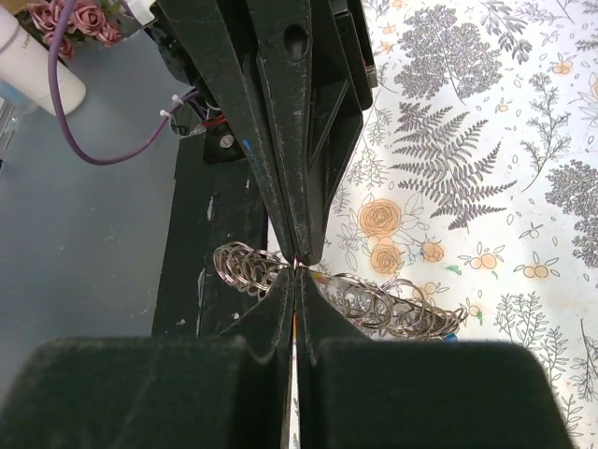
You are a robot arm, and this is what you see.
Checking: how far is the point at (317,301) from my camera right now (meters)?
0.103
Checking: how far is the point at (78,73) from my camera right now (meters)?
0.670
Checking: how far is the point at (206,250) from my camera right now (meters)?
0.396
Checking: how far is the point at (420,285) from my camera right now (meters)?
0.305
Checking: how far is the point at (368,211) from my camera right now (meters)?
0.350
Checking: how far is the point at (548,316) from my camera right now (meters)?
0.265
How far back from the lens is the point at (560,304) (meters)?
0.265
